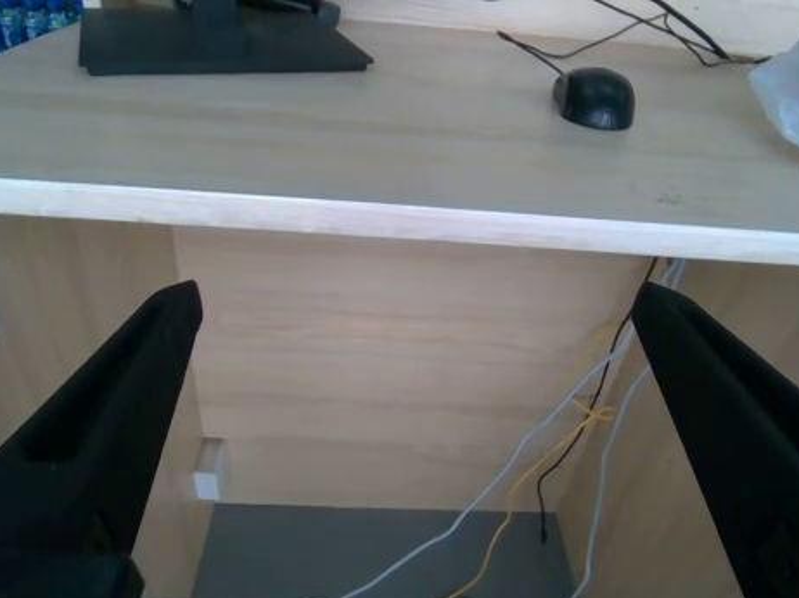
**Question:** Assuming grippers parked at each side edge of the image and the closer one picks things up, will the right gripper pick up the black computer mouse?
A) no B) yes
**Answer:** B) yes

**Question:** If an object sitting exactly at the photo's centre swapped places with the black computer mouse, which way would the black computer mouse move, right or left?
A) left B) right
**Answer:** A) left

